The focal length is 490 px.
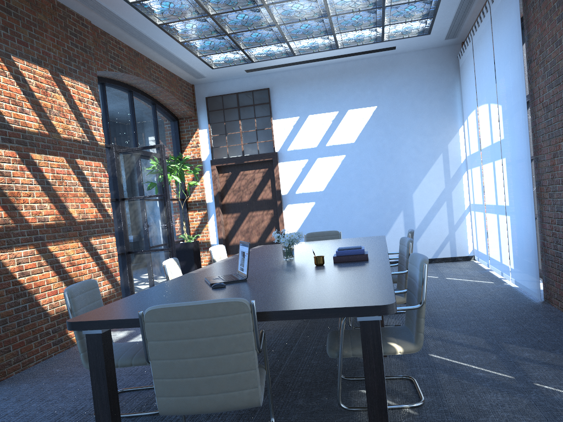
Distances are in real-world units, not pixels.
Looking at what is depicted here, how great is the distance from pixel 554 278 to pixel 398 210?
439 cm

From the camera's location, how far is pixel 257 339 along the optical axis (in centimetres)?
233

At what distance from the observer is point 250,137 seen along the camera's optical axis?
975cm

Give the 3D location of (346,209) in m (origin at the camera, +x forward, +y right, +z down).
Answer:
(9.52, 1.26, -0.42)

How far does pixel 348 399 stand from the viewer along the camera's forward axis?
3.26 m

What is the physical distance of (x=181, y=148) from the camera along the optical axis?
10.0m

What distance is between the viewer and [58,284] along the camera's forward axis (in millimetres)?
5308

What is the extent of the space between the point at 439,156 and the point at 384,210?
1.43m

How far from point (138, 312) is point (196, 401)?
511 mm

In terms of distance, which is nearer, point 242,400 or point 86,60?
point 242,400

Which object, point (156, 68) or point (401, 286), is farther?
point (156, 68)

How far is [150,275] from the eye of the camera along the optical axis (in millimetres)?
7582

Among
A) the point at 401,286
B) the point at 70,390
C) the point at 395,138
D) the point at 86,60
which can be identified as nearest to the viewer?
the point at 70,390

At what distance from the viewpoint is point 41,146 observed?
5229mm

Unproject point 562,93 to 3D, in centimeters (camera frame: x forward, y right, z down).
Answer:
(445, 256, -125)

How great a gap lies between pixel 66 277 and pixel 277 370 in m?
2.85

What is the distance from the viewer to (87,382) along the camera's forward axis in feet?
13.6

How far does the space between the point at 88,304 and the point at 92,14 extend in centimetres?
431

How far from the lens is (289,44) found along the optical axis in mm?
8063

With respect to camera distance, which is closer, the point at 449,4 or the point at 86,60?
the point at 86,60

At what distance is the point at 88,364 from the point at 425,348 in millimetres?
2709

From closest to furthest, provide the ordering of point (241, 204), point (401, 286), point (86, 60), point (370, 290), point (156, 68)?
point (370, 290) → point (401, 286) → point (86, 60) → point (156, 68) → point (241, 204)

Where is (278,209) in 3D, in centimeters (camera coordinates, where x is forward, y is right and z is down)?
(969, -6, -43)
